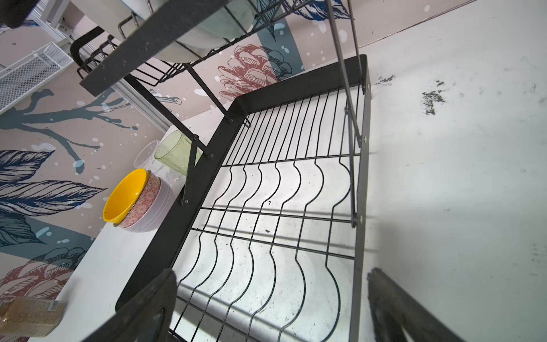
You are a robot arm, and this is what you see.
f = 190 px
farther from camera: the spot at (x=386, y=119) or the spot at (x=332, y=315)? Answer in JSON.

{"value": "spot at (x=386, y=119)"}

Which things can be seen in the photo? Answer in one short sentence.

There is a dark metal dish rack, a stack of bowls, a greenish glass and a brownish jar on a white surface.

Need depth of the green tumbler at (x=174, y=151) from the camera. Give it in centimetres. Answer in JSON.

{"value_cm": 41.1}

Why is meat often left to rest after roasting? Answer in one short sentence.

Resting helps the meat keep more of its juices when it is cut.

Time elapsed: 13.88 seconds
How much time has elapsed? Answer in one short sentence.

The time elapsed is 13.88 seconds.

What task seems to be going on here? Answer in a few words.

Loading or unloading a dish rack

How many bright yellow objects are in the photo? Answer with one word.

One

